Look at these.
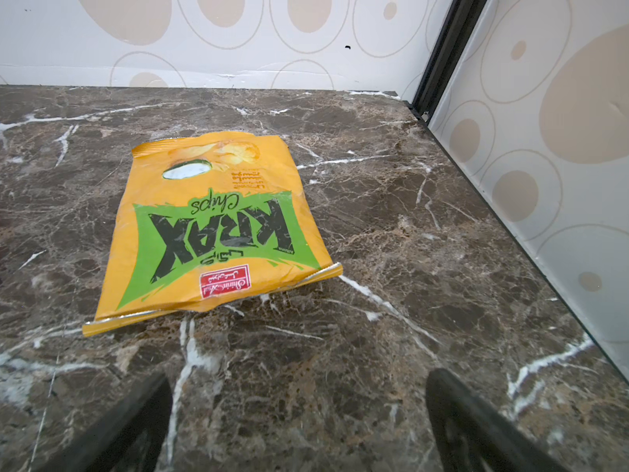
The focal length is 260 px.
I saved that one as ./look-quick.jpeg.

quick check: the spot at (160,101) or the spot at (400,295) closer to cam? the spot at (400,295)
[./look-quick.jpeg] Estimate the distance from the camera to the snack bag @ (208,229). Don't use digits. one hundred ninety-four millimetres
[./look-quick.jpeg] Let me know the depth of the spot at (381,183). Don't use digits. two hundred eighty-eight millimetres
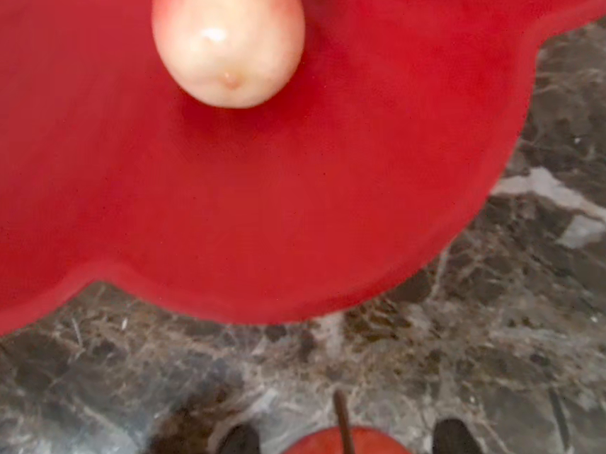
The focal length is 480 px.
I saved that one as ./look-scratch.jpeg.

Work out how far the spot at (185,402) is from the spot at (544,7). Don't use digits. one hundred twenty-eight millimetres
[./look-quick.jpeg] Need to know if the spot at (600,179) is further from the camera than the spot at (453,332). yep
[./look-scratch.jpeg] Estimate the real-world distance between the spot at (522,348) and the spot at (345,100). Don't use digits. eighty-two millimetres
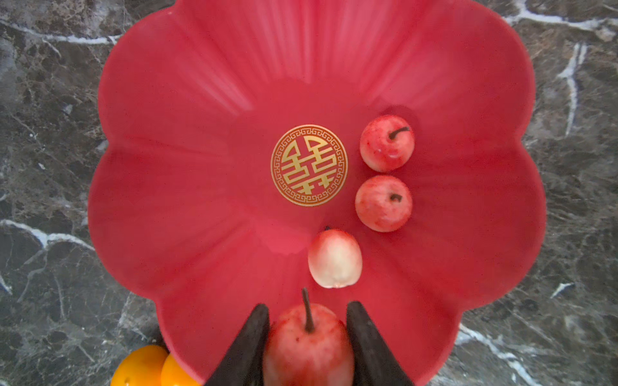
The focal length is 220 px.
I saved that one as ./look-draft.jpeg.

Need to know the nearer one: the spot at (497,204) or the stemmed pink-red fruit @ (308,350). the stemmed pink-red fruit @ (308,350)
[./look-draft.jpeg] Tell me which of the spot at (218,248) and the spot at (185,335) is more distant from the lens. the spot at (218,248)
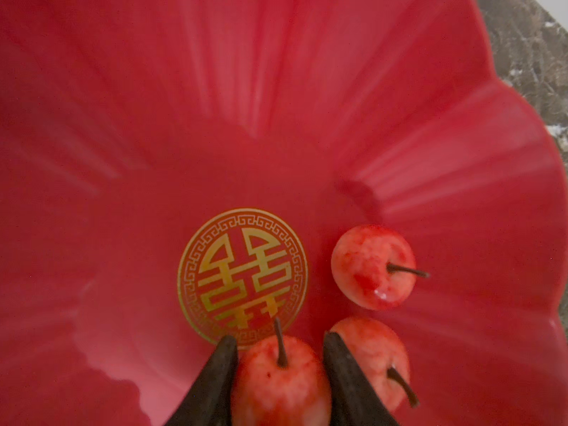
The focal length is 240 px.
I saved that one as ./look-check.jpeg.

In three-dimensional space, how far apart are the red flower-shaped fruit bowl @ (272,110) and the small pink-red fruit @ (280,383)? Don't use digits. one hundred millimetres
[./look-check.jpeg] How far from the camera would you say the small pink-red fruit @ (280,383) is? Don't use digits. seventy-five millimetres
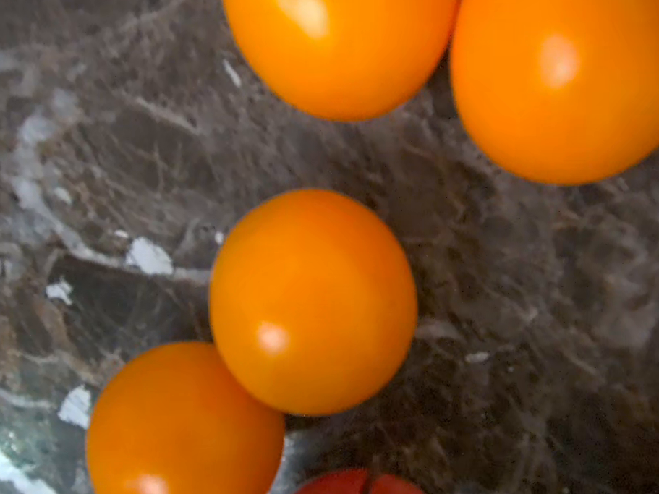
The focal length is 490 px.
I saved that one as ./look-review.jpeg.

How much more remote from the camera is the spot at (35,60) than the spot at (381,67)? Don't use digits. thirty-nine millimetres
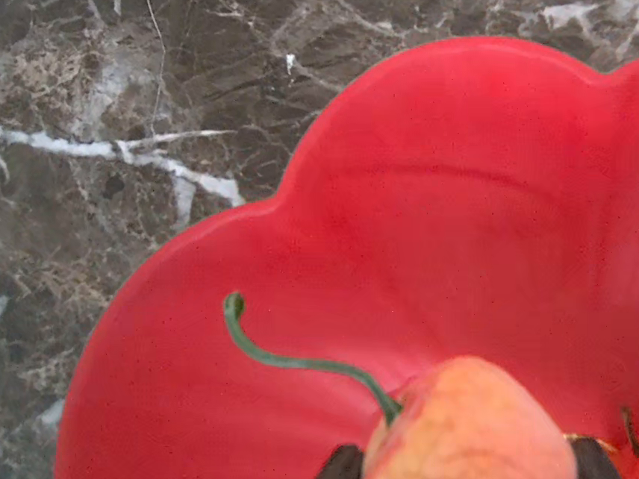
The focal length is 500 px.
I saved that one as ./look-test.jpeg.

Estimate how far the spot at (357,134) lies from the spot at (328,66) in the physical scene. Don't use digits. seventy-three millimetres
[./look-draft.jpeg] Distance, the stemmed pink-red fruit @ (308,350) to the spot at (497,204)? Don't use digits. one hundred twenty-two millimetres
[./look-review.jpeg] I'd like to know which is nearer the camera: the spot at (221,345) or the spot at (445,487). the spot at (221,345)
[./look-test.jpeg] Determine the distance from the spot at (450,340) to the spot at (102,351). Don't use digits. ninety-one millimetres
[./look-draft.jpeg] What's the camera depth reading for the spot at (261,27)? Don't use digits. one hundred fifty-two millimetres
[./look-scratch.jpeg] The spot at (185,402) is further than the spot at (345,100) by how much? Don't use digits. thirty-one millimetres
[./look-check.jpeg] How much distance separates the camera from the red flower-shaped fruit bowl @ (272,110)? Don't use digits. one hundred ten millimetres
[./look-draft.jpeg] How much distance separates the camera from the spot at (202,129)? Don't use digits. one hundred sixty-one millimetres
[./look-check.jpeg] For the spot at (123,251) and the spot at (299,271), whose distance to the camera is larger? the spot at (299,271)
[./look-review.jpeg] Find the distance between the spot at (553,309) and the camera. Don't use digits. eighty-six millimetres
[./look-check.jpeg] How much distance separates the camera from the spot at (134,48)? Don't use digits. eighty-one millimetres
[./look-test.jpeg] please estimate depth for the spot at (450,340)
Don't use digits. one hundred fifty-five millimetres
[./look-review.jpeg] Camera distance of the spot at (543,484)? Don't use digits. ninety-one millimetres
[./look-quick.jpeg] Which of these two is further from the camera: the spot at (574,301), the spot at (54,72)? the spot at (54,72)
